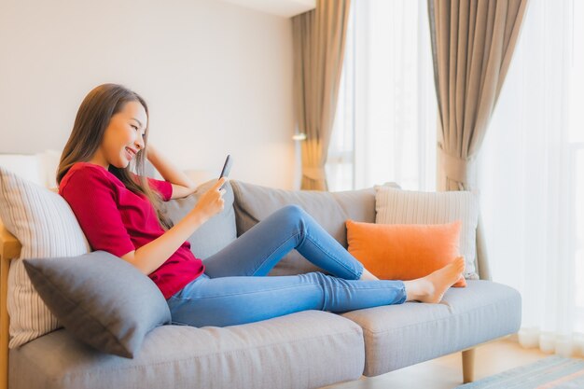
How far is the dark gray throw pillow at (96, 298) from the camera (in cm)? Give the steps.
Opposite edges: (29, 259), (130, 358)
Real size ~ 32.2 cm
Size in pixels = sqrt((130 - 29)**2 + (358 - 259)**2) = 141 px
Focal length ~ 520 px
Depth = focal length * real size / size in pixels = 520 * 32.2 / 141 = 118.8 cm
